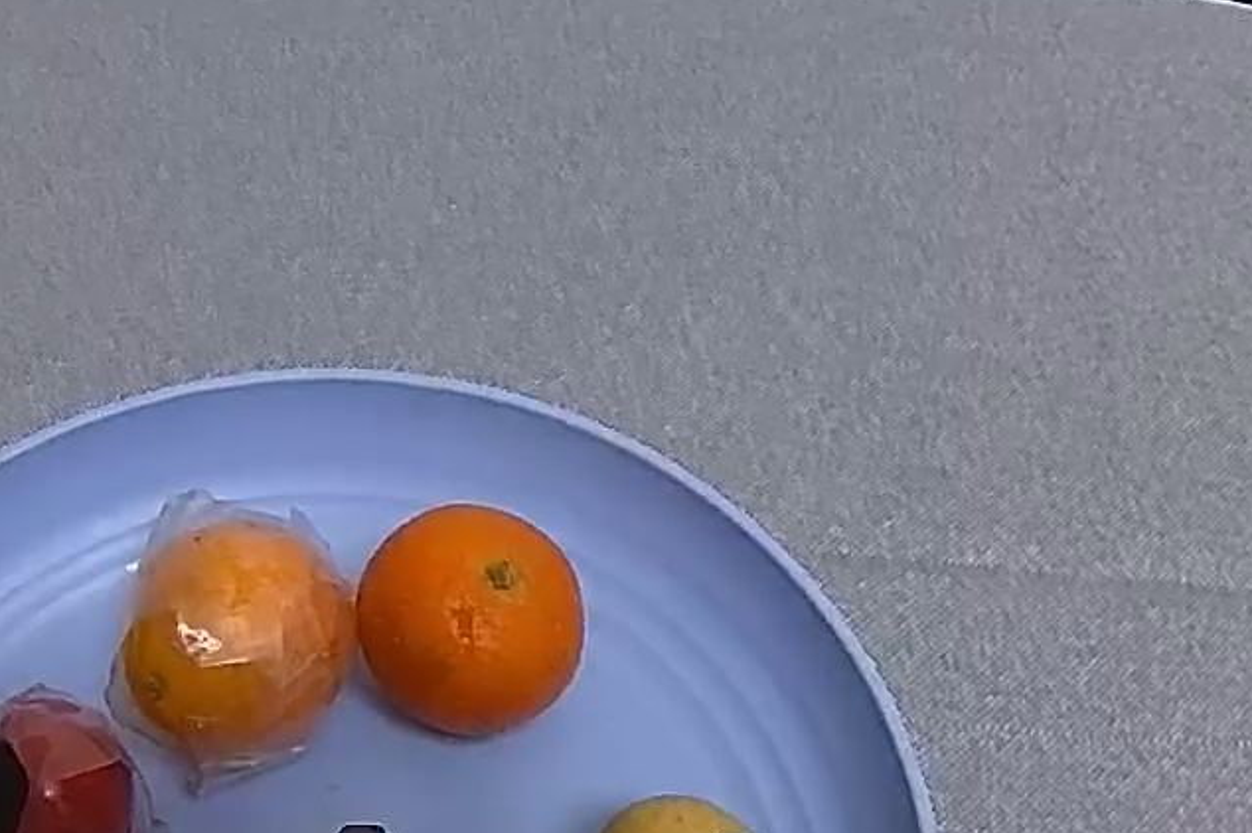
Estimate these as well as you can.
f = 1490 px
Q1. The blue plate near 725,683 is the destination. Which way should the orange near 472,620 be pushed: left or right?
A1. Right.

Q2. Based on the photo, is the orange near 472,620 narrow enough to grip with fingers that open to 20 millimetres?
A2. No.

